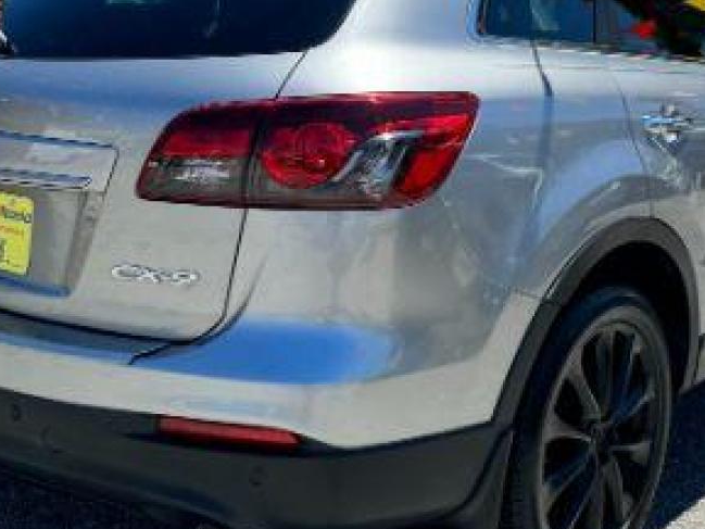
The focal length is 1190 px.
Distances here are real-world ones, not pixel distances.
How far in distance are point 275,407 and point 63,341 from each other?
49 centimetres

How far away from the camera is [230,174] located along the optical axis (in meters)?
2.25

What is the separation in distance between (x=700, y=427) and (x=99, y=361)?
237cm

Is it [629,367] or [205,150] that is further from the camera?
[629,367]

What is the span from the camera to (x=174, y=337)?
7.59 feet

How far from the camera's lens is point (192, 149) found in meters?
2.28

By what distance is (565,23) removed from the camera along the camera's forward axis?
285 centimetres

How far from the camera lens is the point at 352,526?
91.5 inches

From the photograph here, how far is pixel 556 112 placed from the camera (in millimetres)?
2606

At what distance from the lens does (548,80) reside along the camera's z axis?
2.63 metres

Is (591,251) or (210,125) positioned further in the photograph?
(591,251)

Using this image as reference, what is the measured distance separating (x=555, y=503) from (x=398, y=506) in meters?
0.61

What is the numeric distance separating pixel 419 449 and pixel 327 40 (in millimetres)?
825

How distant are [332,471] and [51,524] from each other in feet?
4.27

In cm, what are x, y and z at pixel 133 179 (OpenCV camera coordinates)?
(-43, -17, 233)

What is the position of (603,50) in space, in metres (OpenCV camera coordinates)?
(0.63, -0.53, 2.90)

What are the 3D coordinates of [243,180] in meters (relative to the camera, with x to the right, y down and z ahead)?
(-0.20, -0.16, 2.24)

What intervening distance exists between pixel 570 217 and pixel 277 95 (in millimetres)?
748

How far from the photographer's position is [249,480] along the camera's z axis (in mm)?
2253

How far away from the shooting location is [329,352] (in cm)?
223
